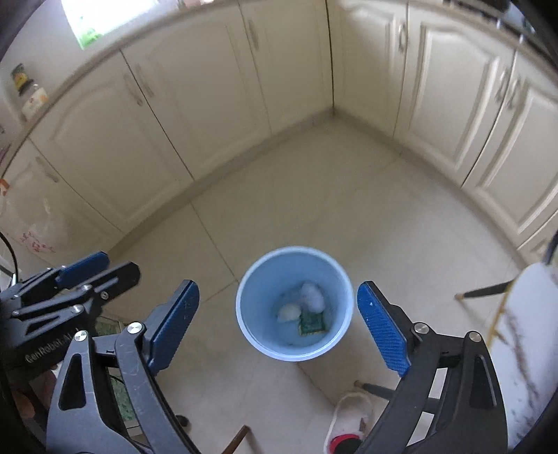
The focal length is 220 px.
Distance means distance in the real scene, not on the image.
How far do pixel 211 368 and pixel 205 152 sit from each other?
768 mm

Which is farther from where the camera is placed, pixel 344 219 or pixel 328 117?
pixel 328 117

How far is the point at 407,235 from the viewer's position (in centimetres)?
61.6

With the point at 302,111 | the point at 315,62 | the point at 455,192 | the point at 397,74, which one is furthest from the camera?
the point at 302,111

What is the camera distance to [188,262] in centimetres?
70.2

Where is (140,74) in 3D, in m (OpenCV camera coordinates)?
(-0.416, -0.459, 0.437)

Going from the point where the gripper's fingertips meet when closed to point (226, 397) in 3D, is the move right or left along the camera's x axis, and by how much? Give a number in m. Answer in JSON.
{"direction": "left", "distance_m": 0.137}

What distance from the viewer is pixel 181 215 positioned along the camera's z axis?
2.713 ft

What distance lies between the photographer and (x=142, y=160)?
647 mm

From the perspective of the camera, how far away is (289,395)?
425mm

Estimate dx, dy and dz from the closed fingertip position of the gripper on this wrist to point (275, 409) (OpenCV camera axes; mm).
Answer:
(-3, 438, 274)

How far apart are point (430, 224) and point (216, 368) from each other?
828 millimetres

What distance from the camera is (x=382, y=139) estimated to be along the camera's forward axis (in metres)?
0.876

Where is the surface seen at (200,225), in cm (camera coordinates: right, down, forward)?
(-28.7, 0.4, 78.2)

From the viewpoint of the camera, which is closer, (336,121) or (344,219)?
(344,219)

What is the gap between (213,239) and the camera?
29.16 inches

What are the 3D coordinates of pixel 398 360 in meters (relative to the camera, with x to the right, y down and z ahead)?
(0.052, 0.058, 0.068)

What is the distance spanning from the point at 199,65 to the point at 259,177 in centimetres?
50.2

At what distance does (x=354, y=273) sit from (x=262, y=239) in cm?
31.0

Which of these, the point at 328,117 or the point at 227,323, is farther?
the point at 328,117

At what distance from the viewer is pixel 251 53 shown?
1.979 ft

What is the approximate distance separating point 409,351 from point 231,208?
77.7cm

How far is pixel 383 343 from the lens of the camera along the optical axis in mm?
87

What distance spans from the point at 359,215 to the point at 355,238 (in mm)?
89

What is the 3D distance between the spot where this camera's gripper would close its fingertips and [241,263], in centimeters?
56.1

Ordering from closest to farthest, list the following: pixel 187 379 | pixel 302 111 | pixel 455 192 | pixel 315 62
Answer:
pixel 187 379 < pixel 455 192 < pixel 315 62 < pixel 302 111

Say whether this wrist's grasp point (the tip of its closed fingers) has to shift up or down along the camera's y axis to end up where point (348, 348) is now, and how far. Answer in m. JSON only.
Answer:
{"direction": "down", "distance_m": 0.288}
